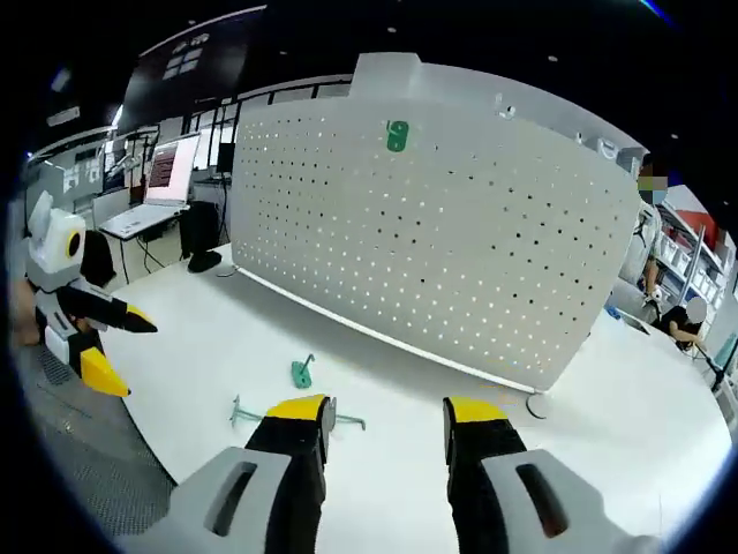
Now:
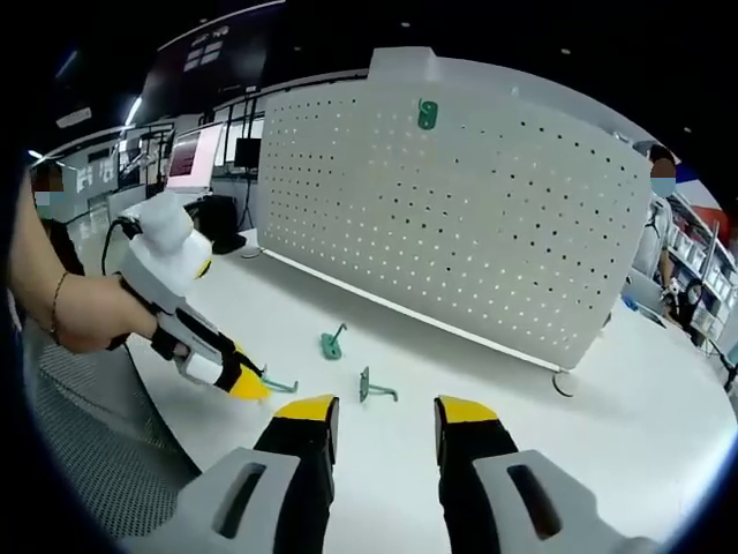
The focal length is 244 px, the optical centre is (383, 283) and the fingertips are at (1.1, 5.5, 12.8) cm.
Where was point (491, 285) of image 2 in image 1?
[463, 312]
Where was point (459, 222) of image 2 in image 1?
[428, 248]
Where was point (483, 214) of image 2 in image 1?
[454, 240]
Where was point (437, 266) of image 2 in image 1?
[406, 292]
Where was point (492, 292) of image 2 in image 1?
[464, 318]
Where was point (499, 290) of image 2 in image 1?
[471, 316]
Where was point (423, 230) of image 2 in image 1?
[391, 256]
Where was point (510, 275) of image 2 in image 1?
[483, 299]
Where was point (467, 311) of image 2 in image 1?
[438, 336]
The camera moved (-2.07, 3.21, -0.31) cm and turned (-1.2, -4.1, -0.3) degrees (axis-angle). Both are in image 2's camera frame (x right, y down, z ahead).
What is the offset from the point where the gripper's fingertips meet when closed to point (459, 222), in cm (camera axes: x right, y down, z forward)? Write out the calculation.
Same point in image 1: (428, 248)
Lens distortion: too large to triangulate
Depth ≈ 31.9 cm
Right of the camera ≈ 10.5 cm
Down from the camera ≈ -8.5 cm
From the fingertips = (right, down, depth) − fingertips = (10.5, -8.5, 31.9) − (1.1, 5.5, 12.8) = (9.4, -14.0, 19.1) cm
Between the fingers? no
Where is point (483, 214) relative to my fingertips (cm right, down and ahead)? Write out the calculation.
Same point in image 1: (454, 240)
Lens distortion: too large to triangulate
Depth ≈ 29.9 cm
Right of the camera ≈ 13.4 cm
Down from the camera ≈ -9.3 cm
From the fingertips = (right, down, depth) − fingertips = (13.4, -9.3, 29.9) − (1.1, 5.5, 12.8) = (12.3, -14.8, 17.1) cm
Between the fingers? no
